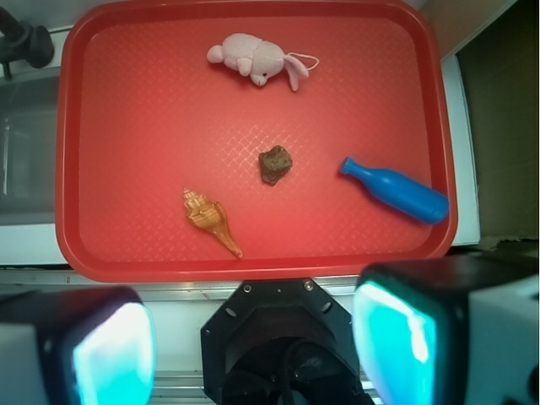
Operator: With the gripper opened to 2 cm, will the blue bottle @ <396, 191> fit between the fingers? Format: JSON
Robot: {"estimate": false}
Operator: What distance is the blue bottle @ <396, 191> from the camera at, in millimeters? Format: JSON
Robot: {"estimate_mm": 281}
